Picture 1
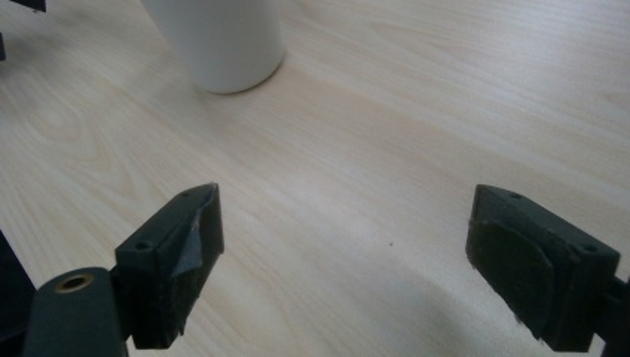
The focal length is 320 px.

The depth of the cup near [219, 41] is 183 millimetres.
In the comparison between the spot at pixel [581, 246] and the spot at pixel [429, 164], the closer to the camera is the spot at pixel [581, 246].
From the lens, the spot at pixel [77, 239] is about 177 millimetres away.
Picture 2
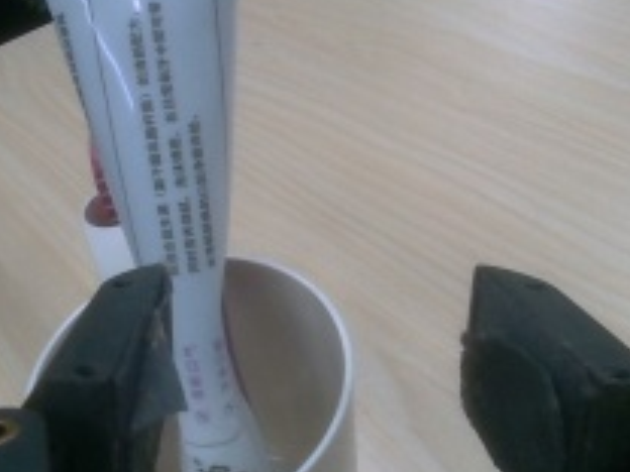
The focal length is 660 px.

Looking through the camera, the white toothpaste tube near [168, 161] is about 130 millimetres away.
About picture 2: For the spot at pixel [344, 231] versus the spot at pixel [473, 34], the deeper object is the spot at pixel [473, 34].
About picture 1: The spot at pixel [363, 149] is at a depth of 178 millimetres.
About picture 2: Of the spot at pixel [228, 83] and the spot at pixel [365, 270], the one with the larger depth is the spot at pixel [365, 270].
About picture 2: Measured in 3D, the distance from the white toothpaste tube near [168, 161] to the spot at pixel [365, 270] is 180 millimetres.
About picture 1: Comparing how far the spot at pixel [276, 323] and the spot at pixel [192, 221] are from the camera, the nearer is the spot at pixel [192, 221].
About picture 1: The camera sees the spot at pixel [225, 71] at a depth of 200 millimetres.
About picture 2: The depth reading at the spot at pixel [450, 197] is 328 millimetres.
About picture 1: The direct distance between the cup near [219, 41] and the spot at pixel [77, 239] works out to 136 millimetres.
